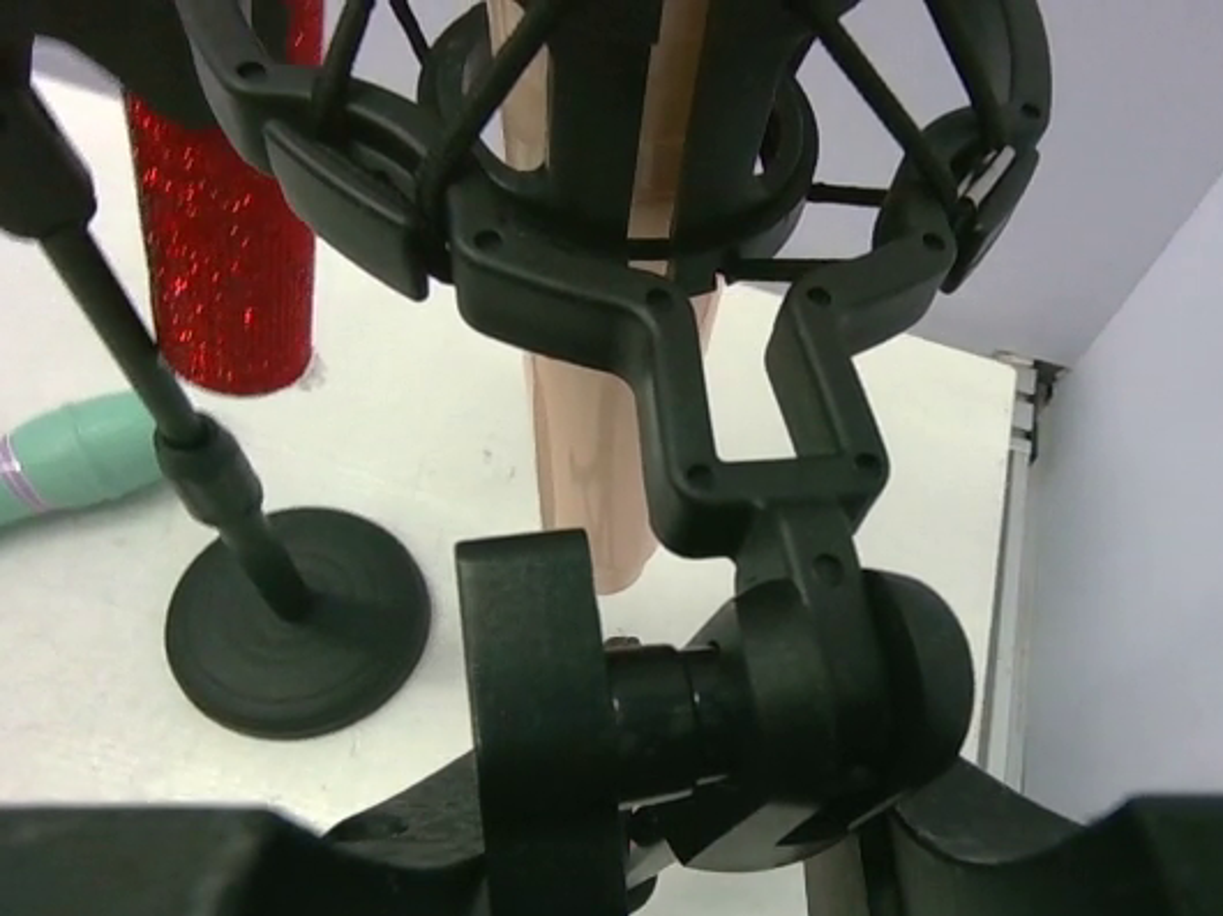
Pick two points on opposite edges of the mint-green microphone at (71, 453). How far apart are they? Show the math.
Physical size ≈ 4.3 cm
Edges: (60, 409), (84, 505)
Size in pixels = √((84 - 60)² + (505 - 409)²) = 99 px
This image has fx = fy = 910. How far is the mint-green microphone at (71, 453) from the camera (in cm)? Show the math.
Depth = focal length × physical size / size in pixels = 910 × 4.3 / 99 = 39.5 cm
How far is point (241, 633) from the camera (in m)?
0.387
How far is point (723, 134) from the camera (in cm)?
12.3
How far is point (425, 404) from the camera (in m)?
0.475
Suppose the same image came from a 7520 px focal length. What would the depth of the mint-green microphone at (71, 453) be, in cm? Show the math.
Depth = focal length × physical size / size in pixels = 7520 × 4.3 / 99 = 326.6 cm
